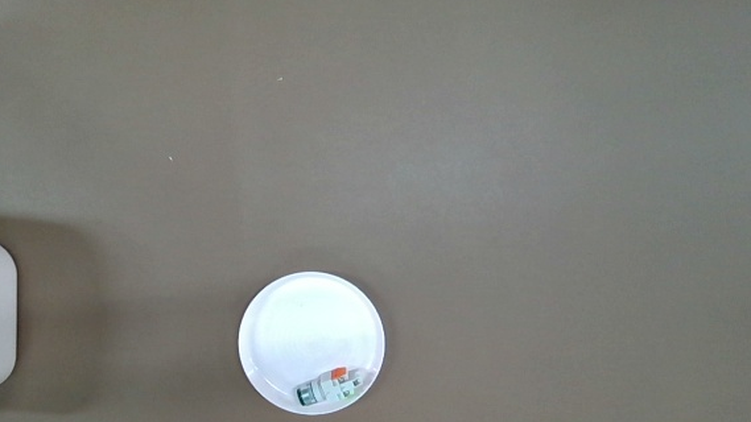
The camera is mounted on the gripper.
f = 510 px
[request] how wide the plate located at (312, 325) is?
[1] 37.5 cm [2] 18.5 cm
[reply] [2] 18.5 cm
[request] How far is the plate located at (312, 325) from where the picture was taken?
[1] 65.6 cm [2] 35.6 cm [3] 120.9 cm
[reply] [1] 65.6 cm
